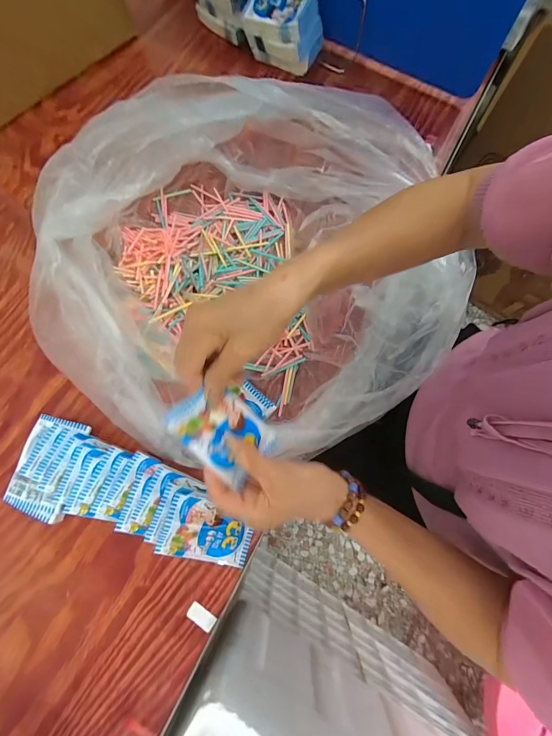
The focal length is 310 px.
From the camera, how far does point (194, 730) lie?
0.309m

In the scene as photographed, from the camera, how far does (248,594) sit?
0.637m

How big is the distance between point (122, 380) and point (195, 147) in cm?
29.9

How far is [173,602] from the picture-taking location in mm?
353

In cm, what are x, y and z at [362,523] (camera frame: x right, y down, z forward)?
(8.3, 14.8, 29.3)

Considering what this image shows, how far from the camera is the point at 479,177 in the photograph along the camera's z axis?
286mm

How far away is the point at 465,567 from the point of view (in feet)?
0.954

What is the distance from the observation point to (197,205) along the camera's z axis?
48.4 centimetres

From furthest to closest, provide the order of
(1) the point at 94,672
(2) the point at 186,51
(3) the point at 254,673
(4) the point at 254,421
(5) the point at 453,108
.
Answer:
(2) the point at 186,51
(5) the point at 453,108
(3) the point at 254,673
(1) the point at 94,672
(4) the point at 254,421

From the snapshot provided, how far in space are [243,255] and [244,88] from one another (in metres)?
0.183

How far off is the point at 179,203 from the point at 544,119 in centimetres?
76.6

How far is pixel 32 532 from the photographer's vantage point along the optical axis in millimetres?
377

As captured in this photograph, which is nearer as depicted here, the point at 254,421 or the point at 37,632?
the point at 254,421

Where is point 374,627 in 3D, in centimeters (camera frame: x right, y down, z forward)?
(27.3, 72.0, 85.3)

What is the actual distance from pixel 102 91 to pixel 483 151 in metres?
0.801

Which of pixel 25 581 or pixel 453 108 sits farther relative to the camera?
pixel 453 108

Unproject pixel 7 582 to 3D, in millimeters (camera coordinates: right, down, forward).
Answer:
(-316, 252, 361)

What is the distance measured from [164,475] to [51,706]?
0.269 metres

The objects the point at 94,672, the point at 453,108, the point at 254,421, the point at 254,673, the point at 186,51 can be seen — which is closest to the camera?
the point at 254,421

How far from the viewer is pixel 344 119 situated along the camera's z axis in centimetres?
37.7

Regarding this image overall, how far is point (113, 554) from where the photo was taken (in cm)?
36.8

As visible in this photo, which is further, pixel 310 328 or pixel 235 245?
pixel 235 245

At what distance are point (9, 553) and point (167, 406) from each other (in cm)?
25.6
